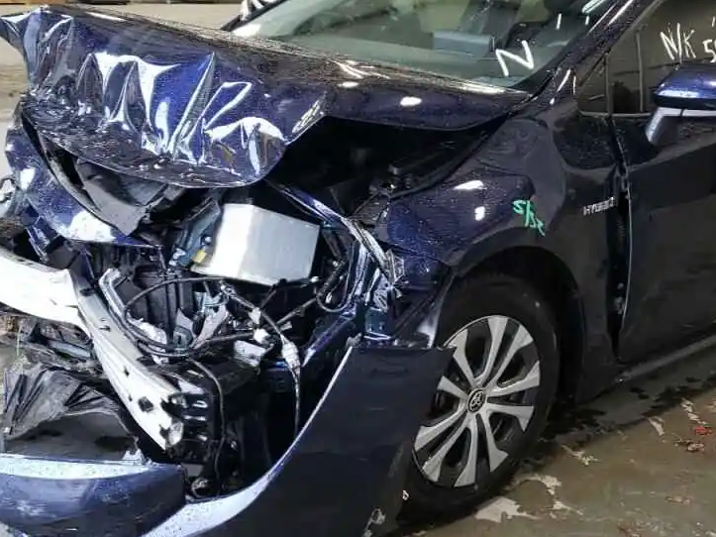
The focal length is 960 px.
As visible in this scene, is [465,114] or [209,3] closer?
[465,114]

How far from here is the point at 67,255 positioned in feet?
8.41

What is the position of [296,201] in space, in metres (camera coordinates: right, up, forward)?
(-0.14, 0.15, 2.17)

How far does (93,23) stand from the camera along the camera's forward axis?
8.52ft

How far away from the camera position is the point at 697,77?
255 cm

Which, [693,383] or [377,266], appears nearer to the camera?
[377,266]

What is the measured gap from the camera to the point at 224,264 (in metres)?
2.13

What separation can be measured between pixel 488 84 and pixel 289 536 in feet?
4.16

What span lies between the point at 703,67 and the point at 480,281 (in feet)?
3.01

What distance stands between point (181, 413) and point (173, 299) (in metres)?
0.42

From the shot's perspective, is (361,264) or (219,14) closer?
(361,264)

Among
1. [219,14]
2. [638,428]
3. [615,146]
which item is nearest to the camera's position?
[615,146]

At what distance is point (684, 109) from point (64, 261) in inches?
67.2

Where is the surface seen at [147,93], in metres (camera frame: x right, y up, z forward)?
(-0.50, 0.42, 2.30)

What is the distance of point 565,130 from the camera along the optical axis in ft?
8.11

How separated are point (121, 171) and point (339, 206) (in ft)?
1.64

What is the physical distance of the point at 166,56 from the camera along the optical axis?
230 cm

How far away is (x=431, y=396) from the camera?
84.2 inches

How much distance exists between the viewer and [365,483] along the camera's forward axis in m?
2.10

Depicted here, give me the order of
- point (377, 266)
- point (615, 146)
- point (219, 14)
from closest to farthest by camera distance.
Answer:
point (377, 266) < point (615, 146) < point (219, 14)

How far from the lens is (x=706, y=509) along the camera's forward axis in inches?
105

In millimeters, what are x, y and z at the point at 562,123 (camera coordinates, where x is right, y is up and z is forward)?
(534, 378, 2468)

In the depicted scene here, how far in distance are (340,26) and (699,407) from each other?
1.78 metres
